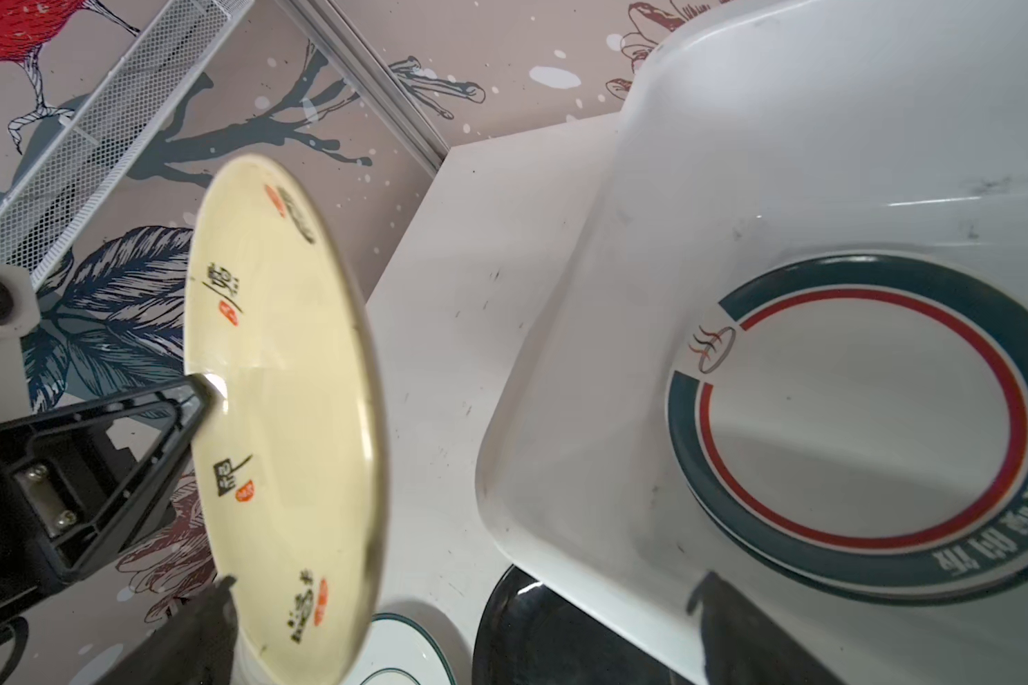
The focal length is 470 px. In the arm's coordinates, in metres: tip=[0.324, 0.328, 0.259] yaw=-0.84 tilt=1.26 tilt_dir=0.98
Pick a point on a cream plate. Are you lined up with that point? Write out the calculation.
Cream plate: at (261, 426)
Where the gripper would land if lowered vertically: (641, 662)
Offset right in the image: about -0.091 m
Offset up in the image: about 0.068 m
Image right, in the arm's axes = (cos(yaw), sin(yaw)) = (cos(-0.84), sin(-0.84)) = (0.667, -0.745)
Image up, in the arm's axes = (-sin(yaw), cos(yaw)) = (0.745, 0.667)
Move = offset right * image right + offset up * image up = -0.091 * (0.667, -0.745) + 0.068 * (0.745, 0.667) = (-0.010, 0.113) m
New position = tip + move = (0.324, 0.328) + (-0.010, 0.113) = (0.314, 0.441) m
Distance to move = sqrt((-0.010)^2 + 0.113^2) = 0.113 m
Lined up (within 0.02 m)? 0.113 >= 0.02, so no
